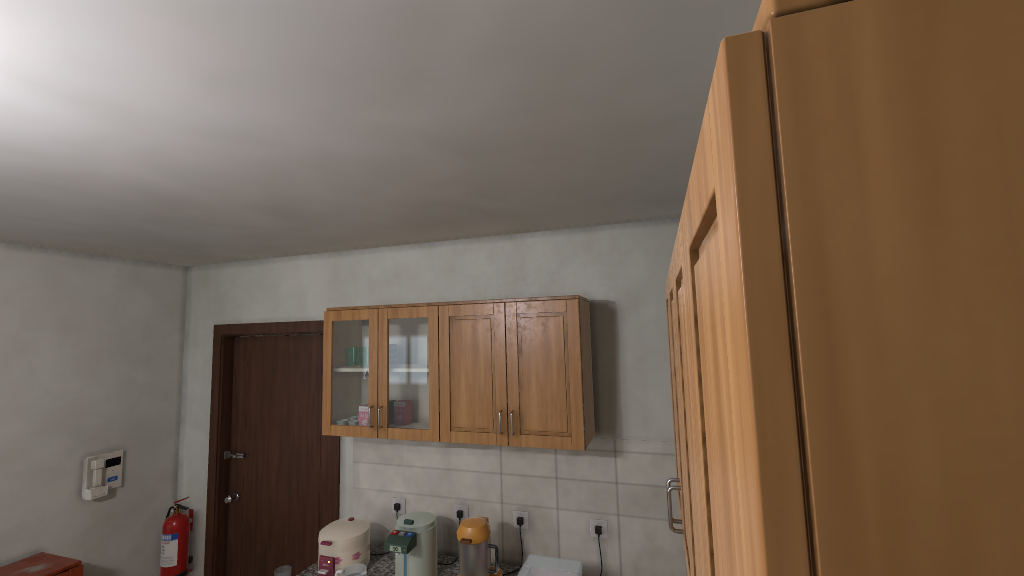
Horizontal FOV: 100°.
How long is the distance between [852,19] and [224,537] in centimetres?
390.2

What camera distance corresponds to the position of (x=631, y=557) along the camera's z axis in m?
2.08

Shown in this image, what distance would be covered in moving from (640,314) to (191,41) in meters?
1.93

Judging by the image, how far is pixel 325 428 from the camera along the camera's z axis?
230.3 cm

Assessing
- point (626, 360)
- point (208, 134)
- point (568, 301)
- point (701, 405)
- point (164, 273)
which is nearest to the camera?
point (701, 405)

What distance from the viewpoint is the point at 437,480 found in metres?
2.42

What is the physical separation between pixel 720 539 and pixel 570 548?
2.14 m

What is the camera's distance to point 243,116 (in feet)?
3.44

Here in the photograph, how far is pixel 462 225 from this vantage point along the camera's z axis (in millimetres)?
2184

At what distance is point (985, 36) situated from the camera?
16.7cm

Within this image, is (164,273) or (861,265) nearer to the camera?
(861,265)

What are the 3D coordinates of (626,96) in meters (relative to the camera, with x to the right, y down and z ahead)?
(0.265, -0.444, 1.006)

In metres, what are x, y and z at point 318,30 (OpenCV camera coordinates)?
(-0.339, -0.451, 0.761)

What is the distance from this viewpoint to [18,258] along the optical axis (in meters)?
2.34

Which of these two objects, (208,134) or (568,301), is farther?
(568,301)

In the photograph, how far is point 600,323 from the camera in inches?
87.40

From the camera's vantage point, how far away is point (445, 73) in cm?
89.8

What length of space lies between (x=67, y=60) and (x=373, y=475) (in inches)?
91.00

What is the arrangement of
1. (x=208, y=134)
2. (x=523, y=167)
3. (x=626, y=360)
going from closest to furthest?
1. (x=208, y=134)
2. (x=523, y=167)
3. (x=626, y=360)

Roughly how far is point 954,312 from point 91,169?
192.6 cm

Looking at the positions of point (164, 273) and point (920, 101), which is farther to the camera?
point (164, 273)

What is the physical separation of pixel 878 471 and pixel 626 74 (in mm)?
921

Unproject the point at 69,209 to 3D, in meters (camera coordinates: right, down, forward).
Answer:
(-1.780, -0.316, 1.747)
